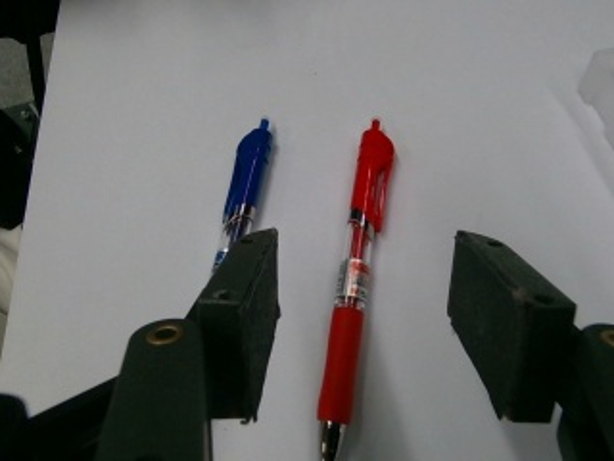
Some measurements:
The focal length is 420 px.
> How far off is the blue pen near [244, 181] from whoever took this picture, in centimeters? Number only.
18.8
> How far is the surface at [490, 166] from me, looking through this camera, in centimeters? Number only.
18.2
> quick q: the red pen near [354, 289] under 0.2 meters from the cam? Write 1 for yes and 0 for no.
1
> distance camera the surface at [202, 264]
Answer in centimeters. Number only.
18.1
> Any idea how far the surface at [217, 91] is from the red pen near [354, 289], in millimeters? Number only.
146
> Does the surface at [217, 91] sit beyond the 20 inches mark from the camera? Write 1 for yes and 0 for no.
0
